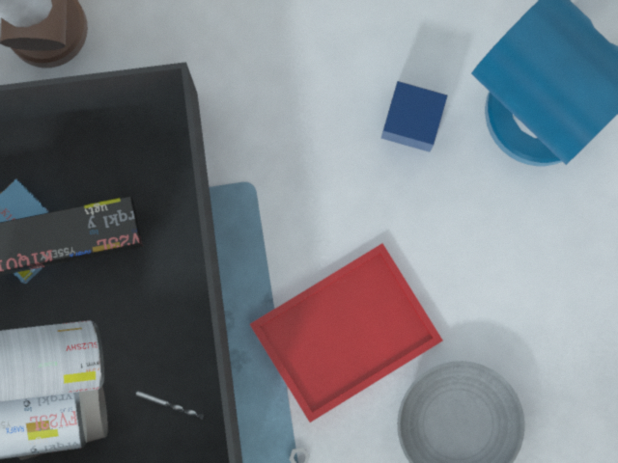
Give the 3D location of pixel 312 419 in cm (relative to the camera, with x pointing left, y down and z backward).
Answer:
(-0.3, 19.4, -173.4)

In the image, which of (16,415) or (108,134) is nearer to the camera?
(16,415)

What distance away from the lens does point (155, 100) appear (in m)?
1.761

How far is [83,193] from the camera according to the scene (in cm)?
176.3

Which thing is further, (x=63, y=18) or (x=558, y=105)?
(x=63, y=18)

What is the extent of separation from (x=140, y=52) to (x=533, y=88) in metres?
0.685

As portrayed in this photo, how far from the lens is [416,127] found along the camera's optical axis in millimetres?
1720

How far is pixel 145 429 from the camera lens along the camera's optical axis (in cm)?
174.0

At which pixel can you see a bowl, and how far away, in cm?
(461, 417), 174.3 cm

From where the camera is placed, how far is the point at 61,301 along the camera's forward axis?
1752 millimetres

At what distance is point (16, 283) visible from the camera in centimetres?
175.4

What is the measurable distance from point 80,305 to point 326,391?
27.2cm

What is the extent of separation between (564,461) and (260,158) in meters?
0.448

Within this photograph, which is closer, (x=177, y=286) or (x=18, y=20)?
(x=18, y=20)

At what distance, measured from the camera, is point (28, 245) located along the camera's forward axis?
1692 mm

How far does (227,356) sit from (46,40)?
1.191ft

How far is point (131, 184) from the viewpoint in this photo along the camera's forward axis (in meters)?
1.764

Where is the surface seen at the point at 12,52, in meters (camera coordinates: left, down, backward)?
(0.314, -0.190, -1.781)
